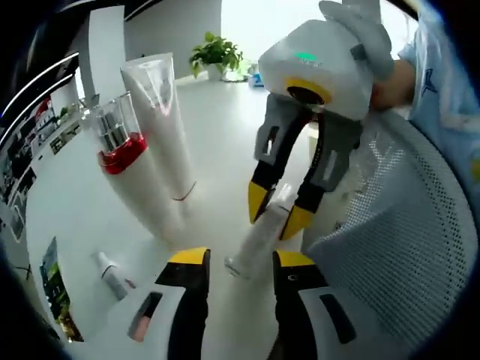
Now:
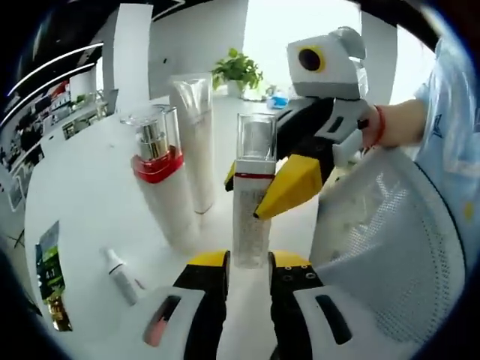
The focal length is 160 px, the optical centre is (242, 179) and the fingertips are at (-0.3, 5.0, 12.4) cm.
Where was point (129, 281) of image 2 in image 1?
[119, 282]
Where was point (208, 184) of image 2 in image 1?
[182, 167]
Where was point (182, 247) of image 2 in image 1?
[166, 239]
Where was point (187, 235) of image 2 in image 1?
[167, 225]
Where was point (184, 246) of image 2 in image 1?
[167, 237]
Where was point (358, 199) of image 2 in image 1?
[352, 168]
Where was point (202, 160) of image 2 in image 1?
[171, 143]
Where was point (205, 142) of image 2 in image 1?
[170, 123]
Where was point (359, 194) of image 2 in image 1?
[353, 162]
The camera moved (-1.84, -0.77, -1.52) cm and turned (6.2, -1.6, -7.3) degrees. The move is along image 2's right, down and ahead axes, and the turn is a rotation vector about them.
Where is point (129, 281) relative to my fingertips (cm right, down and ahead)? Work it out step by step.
In image 1: (119, 282)
Lens distortion: too large to triangulate
Depth by eye ≈ 10.9 cm
Right of the camera ≈ -11.9 cm
Down from the camera ≈ 10.7 cm
Offset = (right, down, depth) - fingertips = (-11.9, 10.7, 10.9) - (-0.3, 5.0, 12.4) = (-11.6, 5.7, -1.5) cm
Between the fingers? no
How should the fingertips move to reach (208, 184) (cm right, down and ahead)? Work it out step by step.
In image 1: (182, 167)
Lens distortion: too large to triangulate
Depth by eye ≈ 17.2 cm
Right of the camera = (x - centre x) · depth / focal length = (208 - 242) · 17.2 / 160 = -3.7 cm
Down from the camera = (y - centre y) · depth / focal length = (184 - 179) · 17.2 / 160 = 0.5 cm
Offset = (right, down, depth) - fingertips = (-3.7, 0.5, 17.2) - (-0.3, 5.0, 12.4) = (-3.4, -4.5, 4.8) cm
Between the fingers? no
